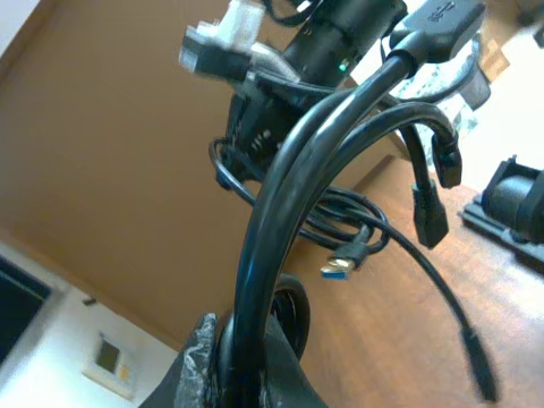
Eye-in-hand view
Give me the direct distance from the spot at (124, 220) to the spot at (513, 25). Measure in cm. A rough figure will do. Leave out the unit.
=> 280
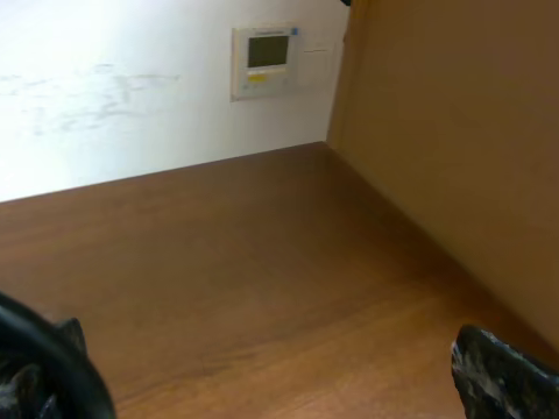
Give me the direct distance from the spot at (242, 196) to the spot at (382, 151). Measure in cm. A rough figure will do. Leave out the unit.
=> 29
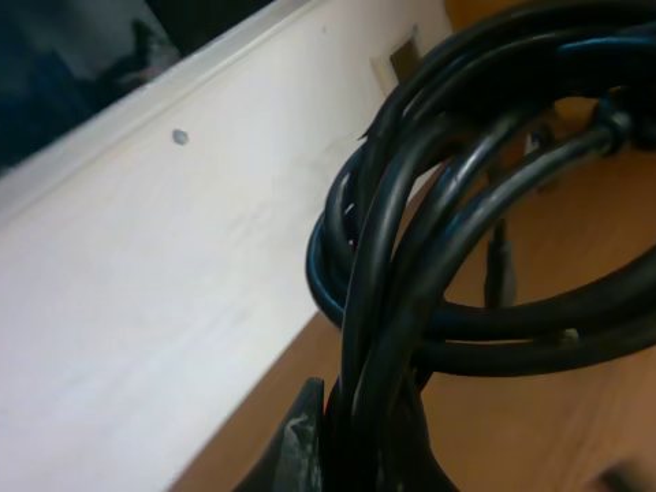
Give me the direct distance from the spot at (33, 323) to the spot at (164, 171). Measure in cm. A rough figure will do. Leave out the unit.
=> 21
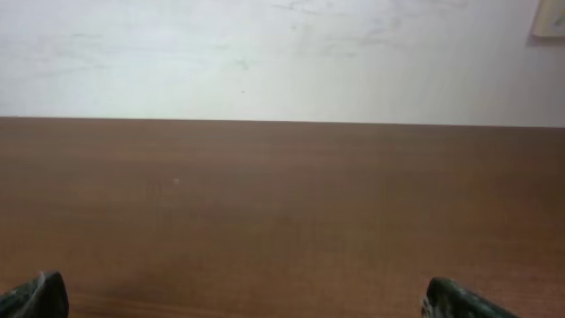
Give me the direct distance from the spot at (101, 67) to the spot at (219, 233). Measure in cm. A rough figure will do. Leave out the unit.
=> 40
